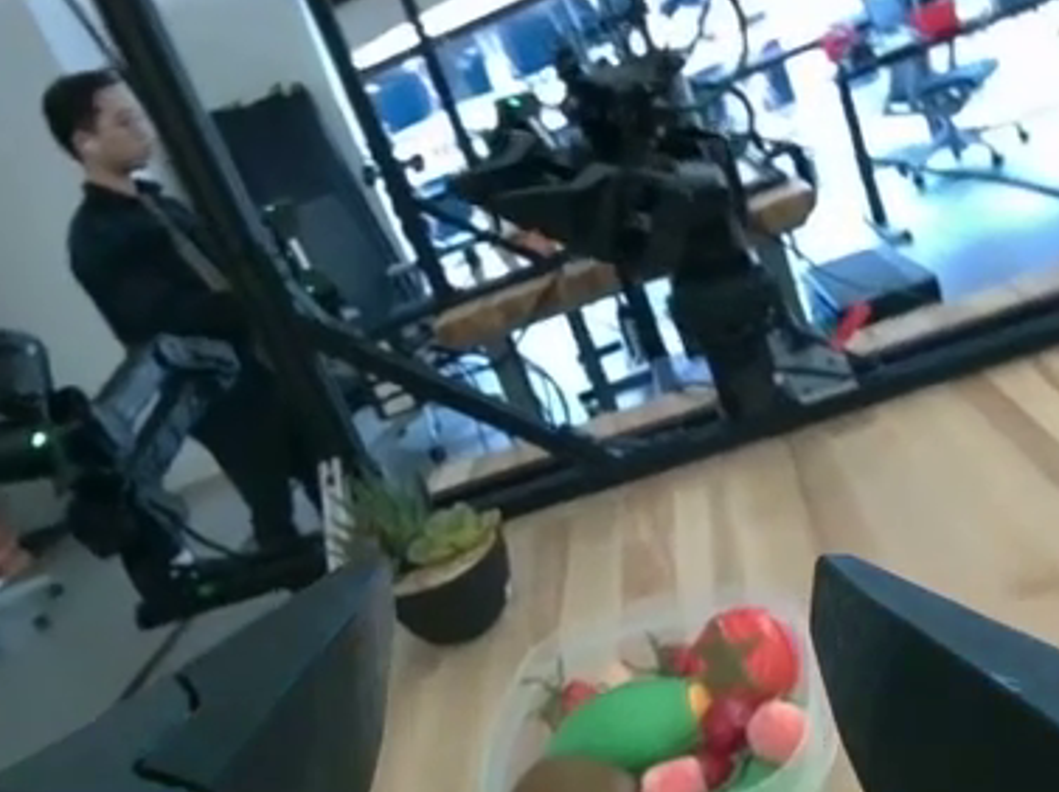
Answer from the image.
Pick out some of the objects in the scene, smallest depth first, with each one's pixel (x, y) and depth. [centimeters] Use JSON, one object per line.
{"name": "pink toy fruit", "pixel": [776, 731], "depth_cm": 38.9}
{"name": "red toy fruit", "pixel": [717, 768], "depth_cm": 40.7}
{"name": "red toy fruit", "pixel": [726, 723], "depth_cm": 41.4}
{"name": "green toy vegetable", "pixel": [644, 723], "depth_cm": 42.7}
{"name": "red toy fruit", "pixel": [748, 652], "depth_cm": 44.2}
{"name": "red toy fruit", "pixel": [669, 658], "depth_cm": 48.9}
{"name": "potted succulent plant", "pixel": [450, 565], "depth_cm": 62.8}

